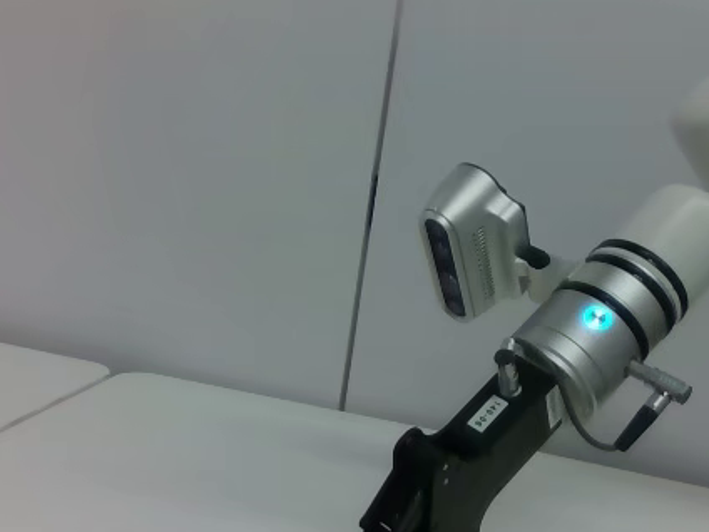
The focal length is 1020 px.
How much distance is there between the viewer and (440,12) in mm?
798

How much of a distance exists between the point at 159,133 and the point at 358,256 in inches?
7.77

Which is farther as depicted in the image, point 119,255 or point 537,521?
point 119,255

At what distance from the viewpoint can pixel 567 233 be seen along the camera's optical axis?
0.803 meters

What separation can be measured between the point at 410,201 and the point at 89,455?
326mm

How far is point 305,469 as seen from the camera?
0.698 metres

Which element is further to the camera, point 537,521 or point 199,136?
point 199,136

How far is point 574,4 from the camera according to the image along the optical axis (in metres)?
0.779

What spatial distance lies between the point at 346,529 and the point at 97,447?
18.9 centimetres

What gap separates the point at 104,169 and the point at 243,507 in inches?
14.66

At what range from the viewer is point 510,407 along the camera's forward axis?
0.501 metres

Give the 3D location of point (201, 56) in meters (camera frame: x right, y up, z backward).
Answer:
(-0.125, 0.171, -0.838)

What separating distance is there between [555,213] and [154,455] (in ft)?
1.175

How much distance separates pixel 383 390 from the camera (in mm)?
851

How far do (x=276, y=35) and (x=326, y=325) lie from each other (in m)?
0.238

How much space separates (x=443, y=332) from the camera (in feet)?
2.737

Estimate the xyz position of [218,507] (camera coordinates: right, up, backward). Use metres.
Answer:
(-0.083, -0.147, -0.610)

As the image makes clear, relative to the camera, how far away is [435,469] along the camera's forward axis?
0.474m

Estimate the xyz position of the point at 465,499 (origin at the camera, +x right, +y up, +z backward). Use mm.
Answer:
(54, -114, -496)

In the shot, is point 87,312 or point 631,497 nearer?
point 631,497

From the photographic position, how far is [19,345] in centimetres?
90.8
